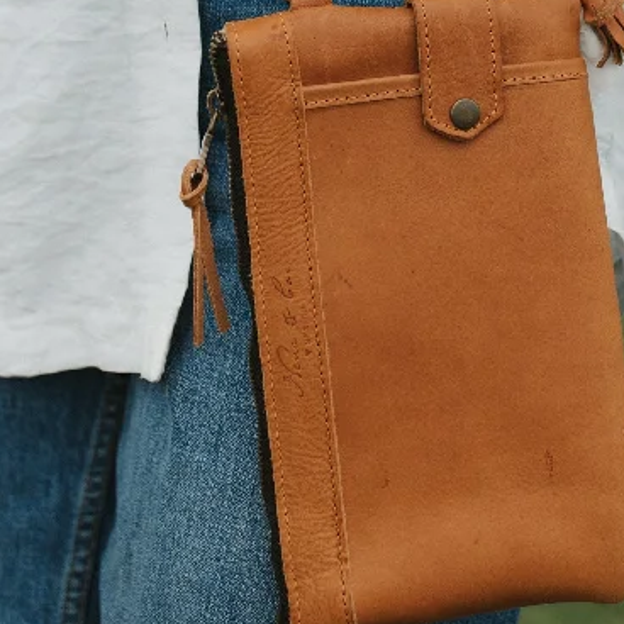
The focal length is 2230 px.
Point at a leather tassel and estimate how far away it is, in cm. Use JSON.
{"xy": [202, 251], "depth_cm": 77.7}
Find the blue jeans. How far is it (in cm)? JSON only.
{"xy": [173, 462], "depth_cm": 79.7}
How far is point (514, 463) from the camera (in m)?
0.767
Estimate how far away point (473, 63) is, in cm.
76.0
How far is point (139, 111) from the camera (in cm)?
82.0
